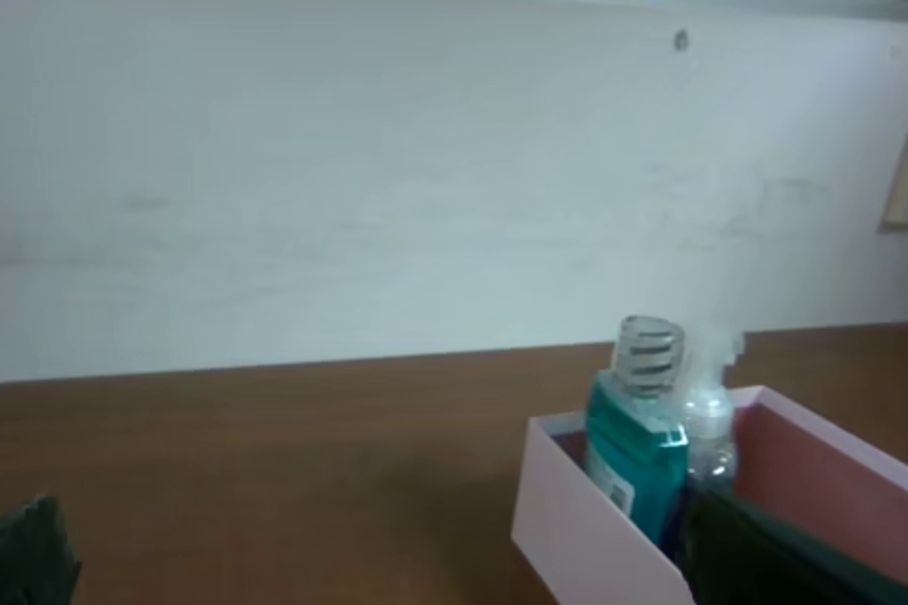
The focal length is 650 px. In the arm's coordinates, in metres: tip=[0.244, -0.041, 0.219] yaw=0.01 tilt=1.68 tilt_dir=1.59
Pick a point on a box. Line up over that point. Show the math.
Box: at (816, 477)
Going straight down, the gripper lands: below the image
Error right in the image ~ 0.295 m
Error up in the image ~ 0.281 m
Image right, in the arm's axes = (cos(yaw), sin(yaw)) = (cos(0.01), sin(0.01)) = (1.000, 0.010)
Image up, in the arm's axes = (-sin(yaw), cos(yaw)) = (-0.010, 1.000)
Move = error right * image right + error up * image up = 0.295 * (1.000, 0.010) + 0.281 * (-0.010, 1.000) = (0.292, 0.284) m
Target = tip + move = (0.244, -0.041) + (0.292, 0.284) = (0.536, 0.243) m
Length of the move = sqrt(0.292**2 + 0.284**2) = 0.407 m
Already lined up (within 0.02 m)? 0.407 >= 0.02, so no
